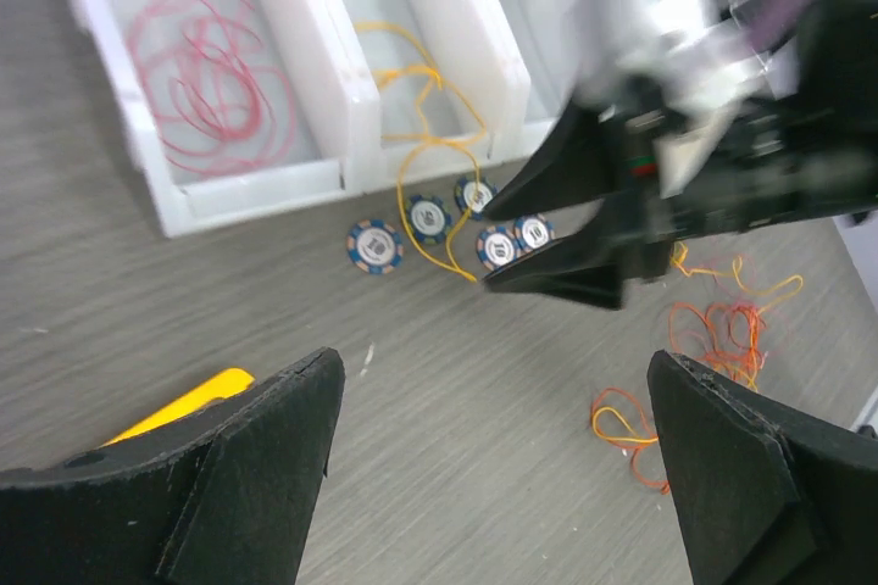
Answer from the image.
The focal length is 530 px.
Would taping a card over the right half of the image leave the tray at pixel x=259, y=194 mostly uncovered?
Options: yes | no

yes

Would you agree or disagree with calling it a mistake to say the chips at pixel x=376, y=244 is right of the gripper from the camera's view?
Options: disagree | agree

agree

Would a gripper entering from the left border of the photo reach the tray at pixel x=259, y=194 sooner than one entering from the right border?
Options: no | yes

yes

